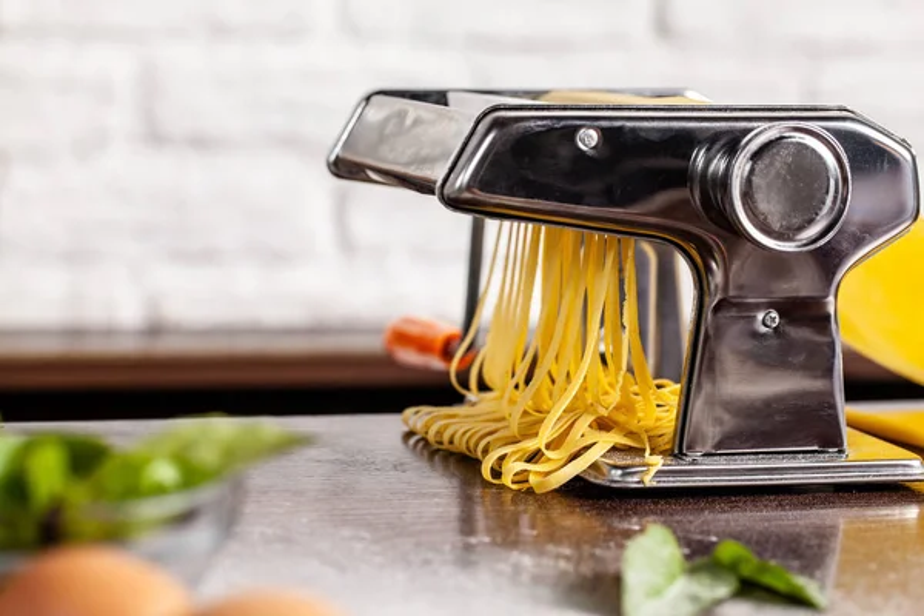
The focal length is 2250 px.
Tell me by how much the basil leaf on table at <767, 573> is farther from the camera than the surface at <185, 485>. 0.095 m
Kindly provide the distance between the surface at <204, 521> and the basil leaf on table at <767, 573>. 0.195 m
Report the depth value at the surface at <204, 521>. 0.613 m
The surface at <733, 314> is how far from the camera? 0.829 m
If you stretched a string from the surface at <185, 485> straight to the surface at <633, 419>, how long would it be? 0.277 m
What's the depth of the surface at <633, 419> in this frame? 0.855 m
